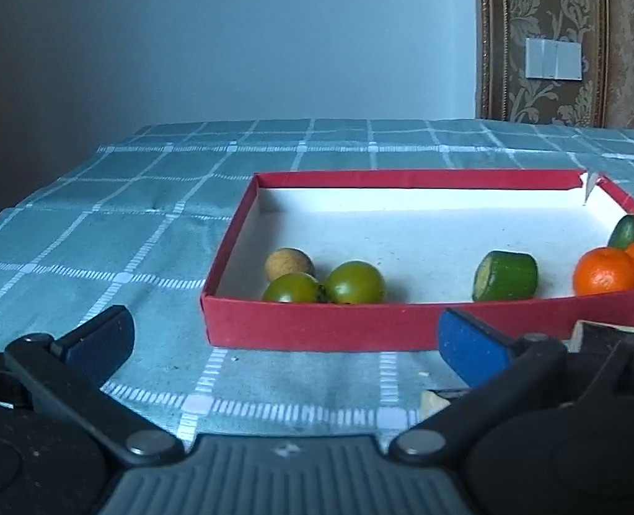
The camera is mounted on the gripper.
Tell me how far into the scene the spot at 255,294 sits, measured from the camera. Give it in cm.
About 28.7 cm from the camera.
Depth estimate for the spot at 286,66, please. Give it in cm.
I'd say 86.4 cm.
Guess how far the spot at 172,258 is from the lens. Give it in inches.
I'd say 13.1 in.
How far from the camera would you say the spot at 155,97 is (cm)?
Approximately 84.6 cm.
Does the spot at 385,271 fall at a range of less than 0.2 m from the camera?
No.
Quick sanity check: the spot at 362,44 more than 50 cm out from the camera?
Yes.
